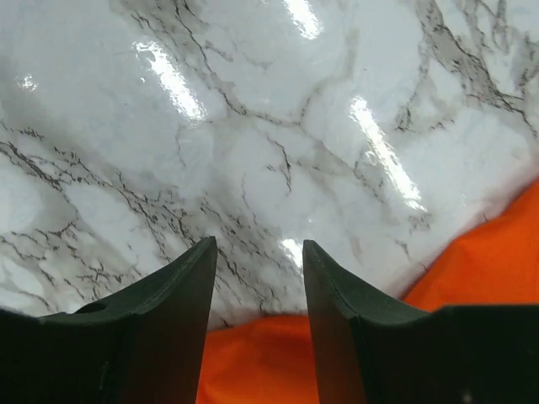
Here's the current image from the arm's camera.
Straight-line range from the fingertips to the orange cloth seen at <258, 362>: 2.8 in.
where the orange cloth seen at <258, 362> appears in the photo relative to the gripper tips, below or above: Below.
